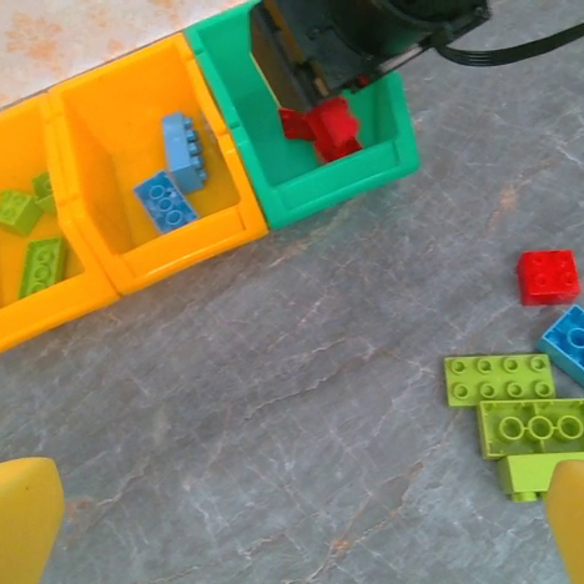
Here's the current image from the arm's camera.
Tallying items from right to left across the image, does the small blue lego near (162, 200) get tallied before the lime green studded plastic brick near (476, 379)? no
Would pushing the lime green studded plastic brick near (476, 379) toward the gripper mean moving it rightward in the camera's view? no
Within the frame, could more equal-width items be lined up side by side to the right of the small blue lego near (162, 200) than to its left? yes
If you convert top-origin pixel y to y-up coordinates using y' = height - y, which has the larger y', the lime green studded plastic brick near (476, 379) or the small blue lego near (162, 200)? the small blue lego
